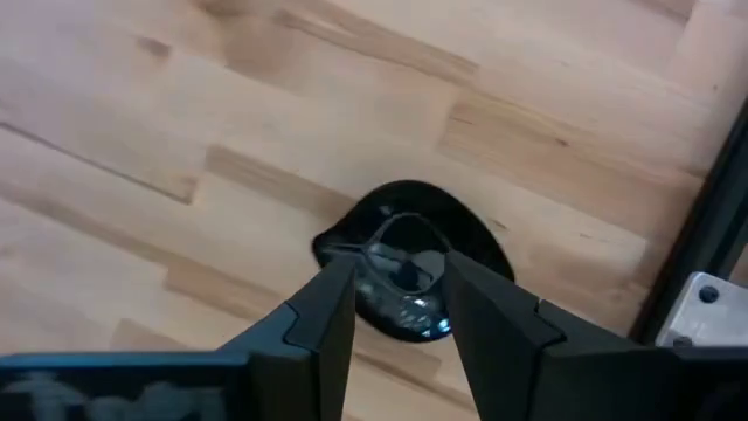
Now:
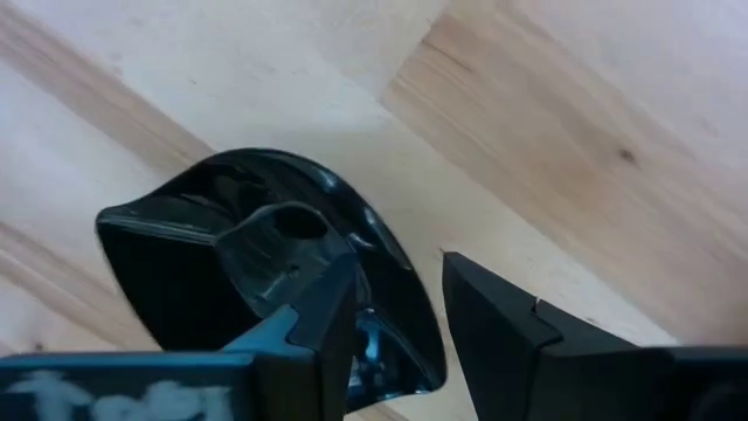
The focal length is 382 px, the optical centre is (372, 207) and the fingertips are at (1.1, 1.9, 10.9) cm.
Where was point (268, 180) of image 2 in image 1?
[392, 201]
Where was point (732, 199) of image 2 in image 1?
[621, 149]
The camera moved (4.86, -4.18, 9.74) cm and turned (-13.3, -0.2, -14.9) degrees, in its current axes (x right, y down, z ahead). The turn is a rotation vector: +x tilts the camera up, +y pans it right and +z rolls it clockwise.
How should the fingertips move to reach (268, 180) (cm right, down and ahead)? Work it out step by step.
Match in image 1: (392, 201)
Lens distortion: small
Corrected for the turn = (392, 201) rotated by (13.3, 0.2, 14.9) degrees = (407, 117)
Parallax in x = 407 - 268 = 139 px
Pixels from centre = 407 - 372 = 35 px
Depth = (focal length × move right - pixels from centre × move ahead) / parallax = (382 × 4.86 - 35 × 9.74) / 139 = (1856.52 - 340.9) / 139 = 1515.62 / 139 = 10.9 cm
Right of the camera = (x - centre x) × depth / focal length = (268 - 372) × 10.9 / 382 = -3.0 cm
Down from the camera = (y - centre y) × depth / focal length = (180 - 207) × 10.9 / 382 = -0.8 cm
Offset = (right, down, depth) - fingertips = (-3.0, -0.8, 10.9) - (1.1, 1.9, 10.9) = (-4.1, -2.7, 0.0) cm
Between the fingers? no
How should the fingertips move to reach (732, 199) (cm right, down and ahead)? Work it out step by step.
Match in image 1: (621, 149)
Lens distortion: small
Corrected for the turn = (621, 149) rotated by (13.3, 0.2, 14.9) degrees = (652, 126)
Parallax in x = 652 - 732 = -80 px
Pixels from centre = 652 - 372 = 280 px
Depth = (focal length × move right - pixels from centre × move ahead) / parallax = (382 × 4.86 - 280 × 9.74) / (-80) = (1856.52 - 2727.2) / (-80) = -870.68 / (-80) = 10.9 cm
Right of the camera = (x - centre x) × depth / focal length = (732 - 372) × 10.9 / 382 = 10.3 cm
Down from the camera = (y - centre y) × depth / focal length = (199 - 207) × 10.9 / 382 = -0.2 cm
Offset = (right, down, depth) - fingertips = (10.3, -0.2, 10.9) - (1.1, 1.9, 10.9) = (9.2, -2.1, 0.0) cm
Between the fingers? no
